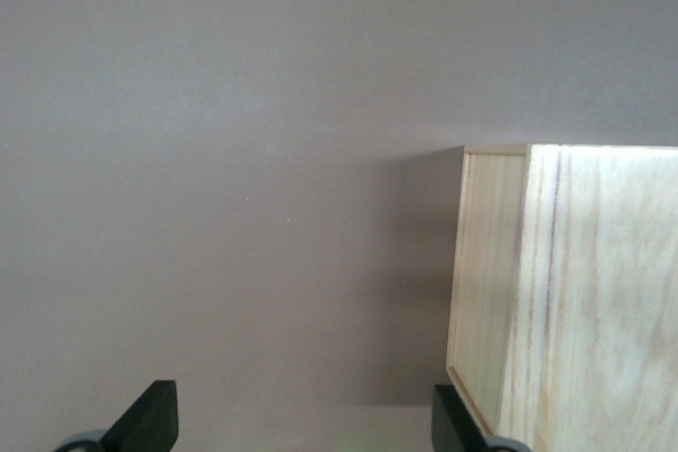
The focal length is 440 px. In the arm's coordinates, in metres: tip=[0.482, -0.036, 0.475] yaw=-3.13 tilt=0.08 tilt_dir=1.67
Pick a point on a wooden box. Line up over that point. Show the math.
Wooden box: pixel (567, 356)
Going straight down, the gripper lands at: (323, 232)
Error right in the picture ≈ 0.260 m
Error up in the picture ≈ -0.107 m
Picture right, in the arm's axes = (cos(yaw), sin(yaw)) = (cos(-3.13), sin(-3.13)) = (-1.000, -0.012)
Picture up, in the arm's axes = (-sin(yaw), cos(yaw)) = (0.012, -1.000)
Move = error right × picture right + error up × picture up = 0.260 × (-1.000, -0.012) + (-0.107) × (0.012, -1.000) = (-0.261, 0.104) m
Goal = tip + move = (0.482, -0.036) + (-0.261, 0.104) = (0.221, 0.068) m
Length of the move = √((-0.261)² + 0.104²) = 0.281 m
Lined up before the move (within 0.02 m)? 0.281 ≥ 0.02, so no
